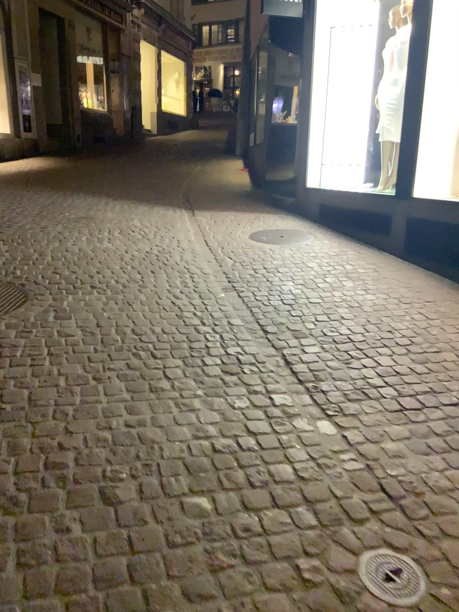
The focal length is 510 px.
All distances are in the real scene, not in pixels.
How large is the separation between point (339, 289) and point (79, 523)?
2.79 m

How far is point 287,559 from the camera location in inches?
61.4

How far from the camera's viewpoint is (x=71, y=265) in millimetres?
3965

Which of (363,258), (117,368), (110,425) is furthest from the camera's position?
(363,258)

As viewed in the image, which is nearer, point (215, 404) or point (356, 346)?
point (215, 404)

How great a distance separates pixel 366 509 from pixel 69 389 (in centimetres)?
135

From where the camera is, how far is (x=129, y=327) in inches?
119

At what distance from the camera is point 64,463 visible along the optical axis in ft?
6.04

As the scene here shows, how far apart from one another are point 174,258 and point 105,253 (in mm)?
593

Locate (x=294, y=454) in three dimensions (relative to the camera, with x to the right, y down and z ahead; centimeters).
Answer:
(26, 62, 205)

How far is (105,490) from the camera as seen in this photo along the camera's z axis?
1739 mm

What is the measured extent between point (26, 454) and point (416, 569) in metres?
1.38

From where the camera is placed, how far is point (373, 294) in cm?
384

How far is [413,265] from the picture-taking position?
4586 mm

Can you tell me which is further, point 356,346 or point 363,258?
point 363,258

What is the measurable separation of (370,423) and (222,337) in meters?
1.07

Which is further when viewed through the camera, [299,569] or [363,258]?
[363,258]

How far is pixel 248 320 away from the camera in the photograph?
3312mm

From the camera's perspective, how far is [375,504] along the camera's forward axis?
1.82 m

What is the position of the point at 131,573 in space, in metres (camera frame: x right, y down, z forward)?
(-0.28, 0.78, 1.45)

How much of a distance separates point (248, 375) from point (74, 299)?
137cm

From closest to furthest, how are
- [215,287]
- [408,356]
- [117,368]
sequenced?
[117,368]
[408,356]
[215,287]

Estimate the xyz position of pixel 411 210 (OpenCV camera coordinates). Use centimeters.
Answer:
(170, -83, 475)
